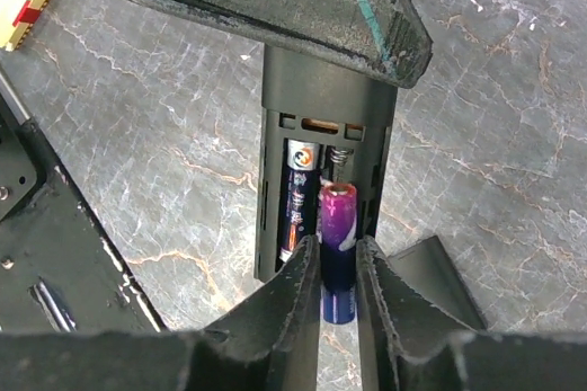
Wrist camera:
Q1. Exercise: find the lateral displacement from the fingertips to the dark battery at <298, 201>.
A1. 1.2 centimeters to the left.

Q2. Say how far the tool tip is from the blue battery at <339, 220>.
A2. That's about 1.4 centimeters.

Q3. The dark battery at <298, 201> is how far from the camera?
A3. I'd estimate 15.0 centimeters.

